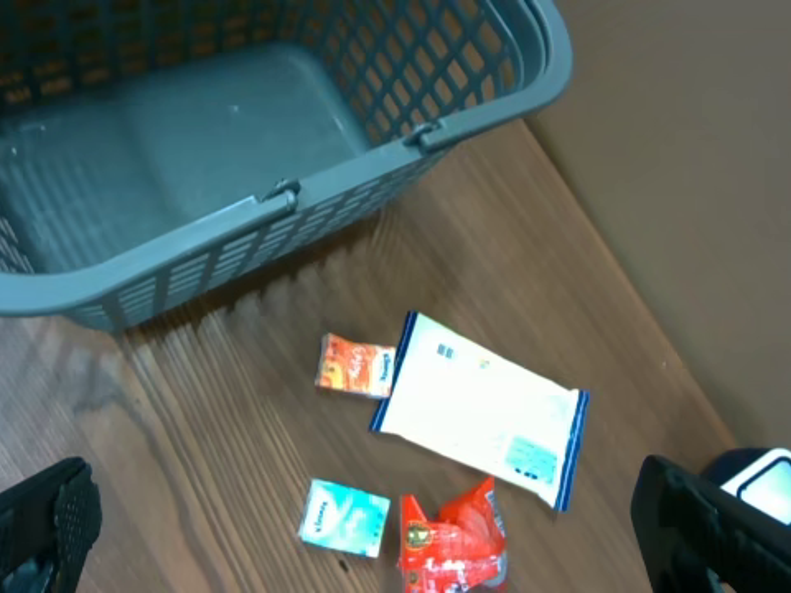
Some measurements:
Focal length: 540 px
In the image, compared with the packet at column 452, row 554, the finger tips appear higher.
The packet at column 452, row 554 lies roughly 43.9 cm from the fingertips.
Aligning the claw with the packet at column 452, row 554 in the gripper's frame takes 7.7 cm right and 34.6 cm down.
